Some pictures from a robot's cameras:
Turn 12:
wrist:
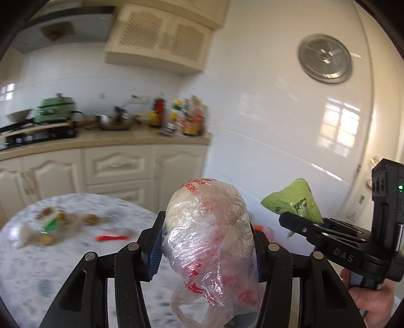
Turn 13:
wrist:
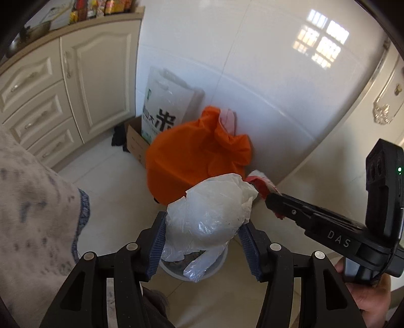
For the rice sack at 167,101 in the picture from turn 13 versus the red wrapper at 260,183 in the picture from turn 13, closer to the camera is the red wrapper.
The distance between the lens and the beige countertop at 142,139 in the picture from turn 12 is 794 mm.
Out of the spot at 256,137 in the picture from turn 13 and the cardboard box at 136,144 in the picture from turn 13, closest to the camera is the spot at 256,137 in the picture from turn 13.
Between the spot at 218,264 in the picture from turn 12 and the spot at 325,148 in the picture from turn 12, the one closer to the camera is the spot at 218,264 in the picture from turn 12.
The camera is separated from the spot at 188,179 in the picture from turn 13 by 495 mm.
